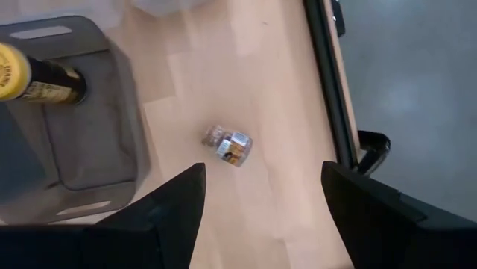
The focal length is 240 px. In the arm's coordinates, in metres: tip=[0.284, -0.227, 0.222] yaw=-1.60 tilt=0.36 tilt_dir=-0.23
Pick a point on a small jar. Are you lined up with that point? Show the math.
Small jar: at (228, 144)
Spot straight below the gripper: (234, 149)
Error right in the picture ≈ -0.008 m
Error up in the picture ≈ 0.006 m
Picture right, in the arm's axes = (cos(yaw), sin(yaw)) = (cos(-1.60), sin(-1.60)) = (-0.029, -1.000)
Picture up, in the arm's axes = (-sin(yaw), cos(yaw)) = (1.000, -0.029)
Move = error right · picture right + error up · picture up = -0.008 · (-0.029, -1.000) + 0.006 · (1.000, -0.029) = (0.006, 0.008) m
Target = tip + move = (0.284, -0.227) + (0.006, 0.008) = (0.290, -0.219) m
Length of the move = √(0.006² + 0.008²) = 0.010 m
Lined up (within 0.02 m)? 0.010 < 0.02, so yes
